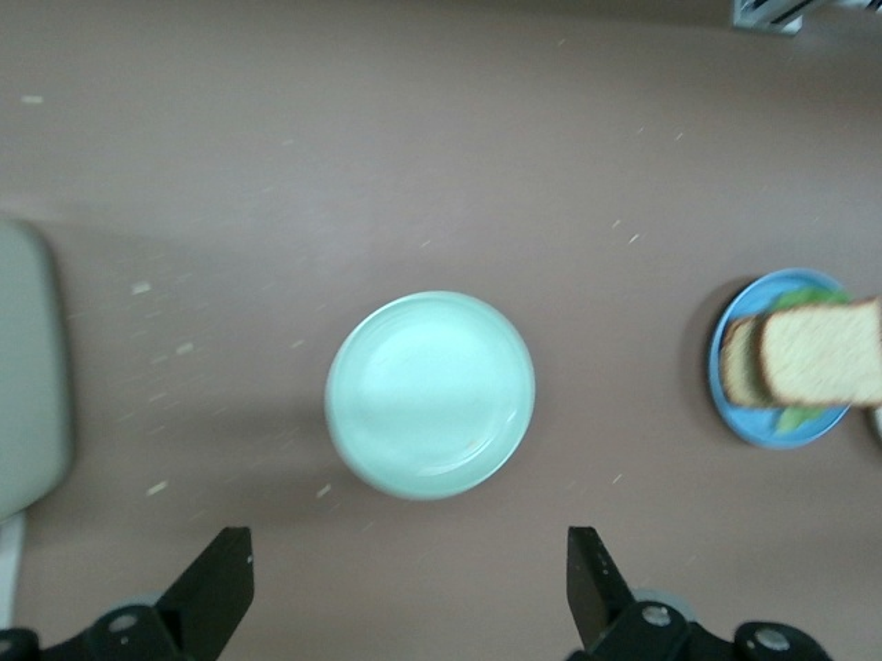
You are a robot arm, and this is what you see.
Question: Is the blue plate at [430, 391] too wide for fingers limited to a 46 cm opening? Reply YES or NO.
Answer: NO

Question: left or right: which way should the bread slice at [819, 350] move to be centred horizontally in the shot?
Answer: left

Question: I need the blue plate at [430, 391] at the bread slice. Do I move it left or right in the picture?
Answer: right

